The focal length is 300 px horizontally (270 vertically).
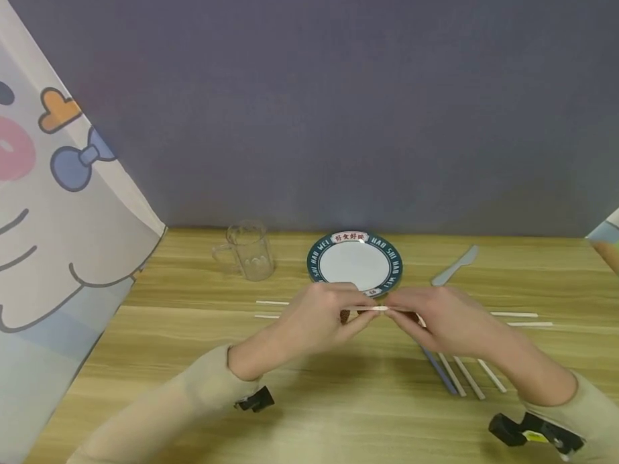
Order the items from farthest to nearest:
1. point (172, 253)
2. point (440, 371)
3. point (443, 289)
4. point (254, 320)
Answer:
point (172, 253)
point (254, 320)
point (440, 371)
point (443, 289)

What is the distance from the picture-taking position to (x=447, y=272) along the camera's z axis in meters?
0.634

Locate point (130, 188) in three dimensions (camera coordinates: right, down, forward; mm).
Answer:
(-363, -98, 613)

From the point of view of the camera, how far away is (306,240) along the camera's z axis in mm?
736

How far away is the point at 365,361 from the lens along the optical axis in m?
0.513

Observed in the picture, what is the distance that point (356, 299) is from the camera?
0.362m

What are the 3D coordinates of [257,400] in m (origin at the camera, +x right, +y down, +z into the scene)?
(-0.063, 0.228, 0.372)

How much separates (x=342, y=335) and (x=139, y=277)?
0.501m

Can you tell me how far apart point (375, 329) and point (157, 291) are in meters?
0.448

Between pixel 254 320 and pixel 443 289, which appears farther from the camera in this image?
pixel 254 320

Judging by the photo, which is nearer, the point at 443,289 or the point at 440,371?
the point at 443,289

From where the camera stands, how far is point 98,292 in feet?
1.816

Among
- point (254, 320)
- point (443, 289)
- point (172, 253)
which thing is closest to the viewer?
point (443, 289)

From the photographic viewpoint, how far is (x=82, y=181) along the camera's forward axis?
0.503 metres

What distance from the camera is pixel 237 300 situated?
605mm

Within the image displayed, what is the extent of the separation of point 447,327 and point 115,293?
1.964ft

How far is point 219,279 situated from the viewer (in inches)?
25.38

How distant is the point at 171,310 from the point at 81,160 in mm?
333

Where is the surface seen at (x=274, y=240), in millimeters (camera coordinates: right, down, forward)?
(-84, 22, 729)

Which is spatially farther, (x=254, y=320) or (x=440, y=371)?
(x=254, y=320)

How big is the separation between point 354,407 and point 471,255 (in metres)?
0.424

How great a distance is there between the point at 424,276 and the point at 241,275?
383 millimetres

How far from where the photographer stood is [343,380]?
0.489m
